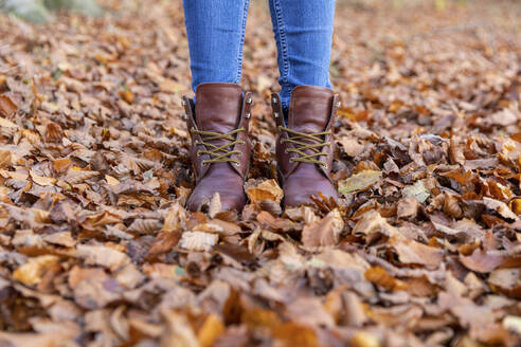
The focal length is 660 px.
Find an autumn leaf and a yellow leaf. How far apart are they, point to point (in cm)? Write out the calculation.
Autumn leaf: pixel (359, 181), depth ≈ 108.5 cm
Yellow leaf: pixel (34, 269), depth ≈ 82.2 cm
Gap across the image ≈ 45.9 cm
Depth gap = 108.5 - 82.2 = 26.3 cm
Total distance = √(gap across the image² + depth gap²) = √(45.9² + 26.3²) = 52.9 cm
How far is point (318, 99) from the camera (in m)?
1.047
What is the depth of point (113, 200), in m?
1.018
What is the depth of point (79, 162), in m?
1.128
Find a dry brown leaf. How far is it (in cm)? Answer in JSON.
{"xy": [102, 256], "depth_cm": 85.3}
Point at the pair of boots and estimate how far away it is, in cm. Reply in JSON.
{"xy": [236, 147], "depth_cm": 105.4}
